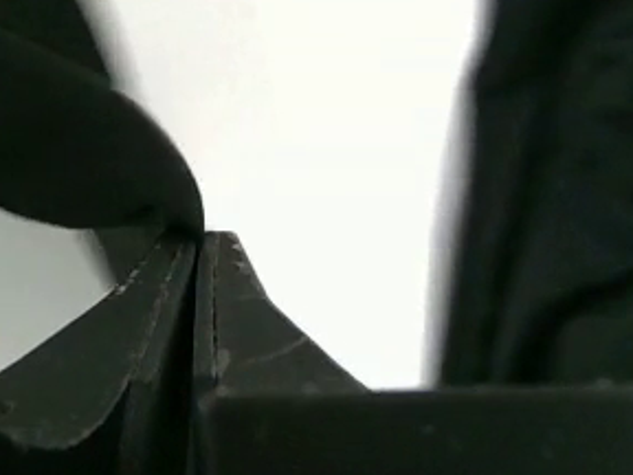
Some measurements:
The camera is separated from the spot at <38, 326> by 343 millimetres.
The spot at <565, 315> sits 445 millimetres from the camera.
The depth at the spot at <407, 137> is 405 millimetres.
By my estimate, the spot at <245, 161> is 373 millimetres from the camera.
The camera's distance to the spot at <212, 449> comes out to 34 millimetres.
